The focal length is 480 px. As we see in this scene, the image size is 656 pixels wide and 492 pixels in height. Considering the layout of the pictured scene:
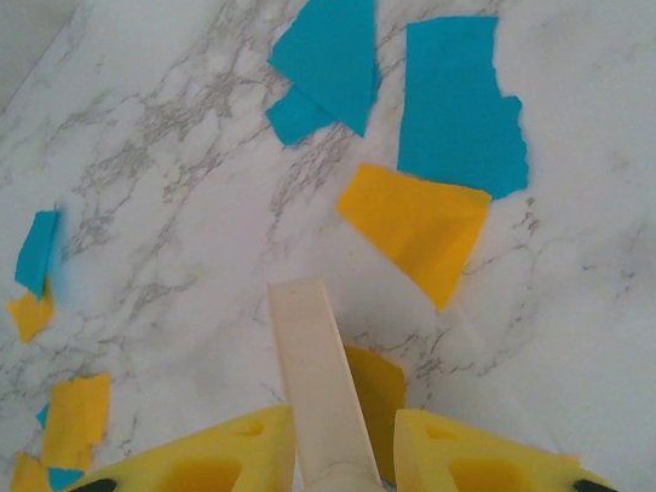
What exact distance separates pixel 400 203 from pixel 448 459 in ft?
0.565

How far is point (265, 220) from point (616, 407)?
0.191 meters

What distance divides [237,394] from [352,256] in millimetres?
106

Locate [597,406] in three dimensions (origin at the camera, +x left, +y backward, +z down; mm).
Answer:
(-107, -183, 64)

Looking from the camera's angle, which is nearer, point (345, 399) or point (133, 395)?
point (345, 399)

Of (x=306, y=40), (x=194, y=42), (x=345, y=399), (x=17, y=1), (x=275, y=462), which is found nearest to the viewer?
(x=275, y=462)

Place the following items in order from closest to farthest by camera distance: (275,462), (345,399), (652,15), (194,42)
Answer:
(275,462) < (345,399) < (652,15) < (194,42)

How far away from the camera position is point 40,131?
0.397 m

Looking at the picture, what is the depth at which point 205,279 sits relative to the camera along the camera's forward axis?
29.3 centimetres

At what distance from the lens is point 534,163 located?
0.203m

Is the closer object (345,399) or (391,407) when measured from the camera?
(345,399)

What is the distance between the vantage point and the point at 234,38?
11.72 inches

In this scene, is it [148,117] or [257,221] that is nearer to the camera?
[257,221]

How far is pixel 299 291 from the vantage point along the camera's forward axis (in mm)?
170

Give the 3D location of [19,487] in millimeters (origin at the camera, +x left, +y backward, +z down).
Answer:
(236, -369, 186)

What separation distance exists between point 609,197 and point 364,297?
0.117 meters

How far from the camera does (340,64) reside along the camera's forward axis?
25.5cm

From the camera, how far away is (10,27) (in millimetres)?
375

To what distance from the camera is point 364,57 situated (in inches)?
9.78

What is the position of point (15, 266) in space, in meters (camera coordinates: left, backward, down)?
(0.259, -0.399, 0.017)

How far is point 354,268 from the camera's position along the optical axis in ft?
0.796

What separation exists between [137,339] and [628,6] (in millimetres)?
323

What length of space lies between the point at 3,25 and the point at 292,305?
14.43 inches
